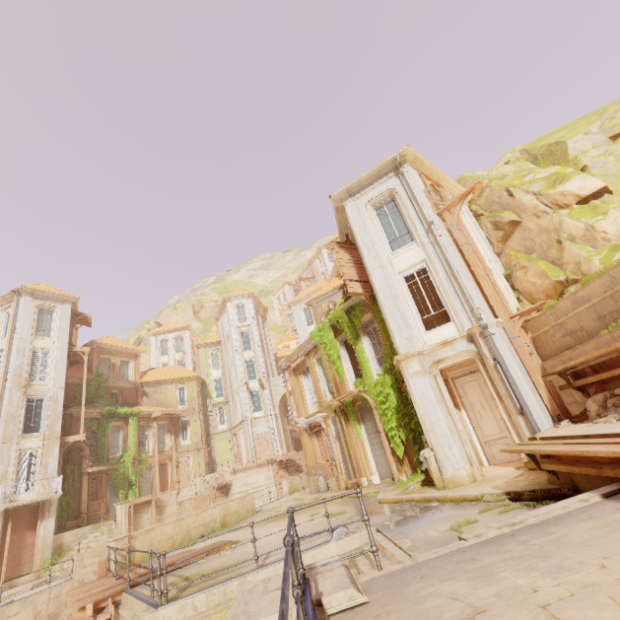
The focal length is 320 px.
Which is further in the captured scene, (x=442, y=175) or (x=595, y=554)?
(x=442, y=175)

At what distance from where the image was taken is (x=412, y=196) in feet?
44.2

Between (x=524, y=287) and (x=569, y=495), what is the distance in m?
9.97

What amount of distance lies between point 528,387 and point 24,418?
31075 mm

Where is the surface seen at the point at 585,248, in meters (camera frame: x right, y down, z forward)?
(10.49, -2.32, 11.98)

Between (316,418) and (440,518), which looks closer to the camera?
(440,518)

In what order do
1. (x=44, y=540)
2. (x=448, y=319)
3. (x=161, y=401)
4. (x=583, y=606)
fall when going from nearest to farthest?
(x=583, y=606) → (x=448, y=319) → (x=44, y=540) → (x=161, y=401)

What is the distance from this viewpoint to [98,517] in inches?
1026

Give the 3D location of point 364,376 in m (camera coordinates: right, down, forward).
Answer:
(2.84, 3.47, 16.51)

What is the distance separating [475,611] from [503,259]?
53.2 feet

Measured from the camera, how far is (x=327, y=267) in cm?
6391

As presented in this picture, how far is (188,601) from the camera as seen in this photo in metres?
6.95

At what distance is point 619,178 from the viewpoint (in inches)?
540

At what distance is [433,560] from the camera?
4157 millimetres

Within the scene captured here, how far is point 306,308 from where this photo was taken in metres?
41.1

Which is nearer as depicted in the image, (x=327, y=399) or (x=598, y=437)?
(x=598, y=437)

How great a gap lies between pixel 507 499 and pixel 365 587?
5509 mm

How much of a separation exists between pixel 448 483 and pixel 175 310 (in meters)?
65.6

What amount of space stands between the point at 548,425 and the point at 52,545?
96.7ft

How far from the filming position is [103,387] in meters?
33.0

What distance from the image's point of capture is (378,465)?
52.8 feet

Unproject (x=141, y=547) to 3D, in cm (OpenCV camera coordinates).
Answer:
(-692, 976, 1297)

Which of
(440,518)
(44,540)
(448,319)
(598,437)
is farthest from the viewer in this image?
(44,540)
